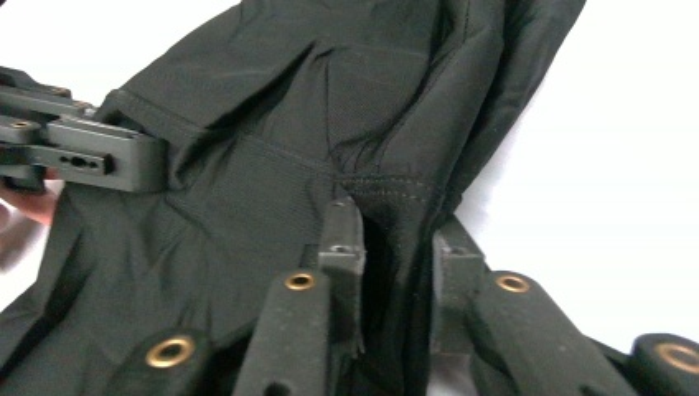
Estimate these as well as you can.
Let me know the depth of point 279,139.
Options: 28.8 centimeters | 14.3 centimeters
14.3 centimeters
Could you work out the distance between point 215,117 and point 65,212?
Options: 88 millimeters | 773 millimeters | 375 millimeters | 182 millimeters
88 millimeters
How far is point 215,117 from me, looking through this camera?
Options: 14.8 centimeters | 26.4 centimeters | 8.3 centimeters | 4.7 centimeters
14.8 centimeters
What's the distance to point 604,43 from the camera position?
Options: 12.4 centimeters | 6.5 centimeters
12.4 centimeters
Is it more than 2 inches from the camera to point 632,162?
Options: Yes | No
Yes
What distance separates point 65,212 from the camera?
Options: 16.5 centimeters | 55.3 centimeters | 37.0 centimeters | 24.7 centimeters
16.5 centimeters
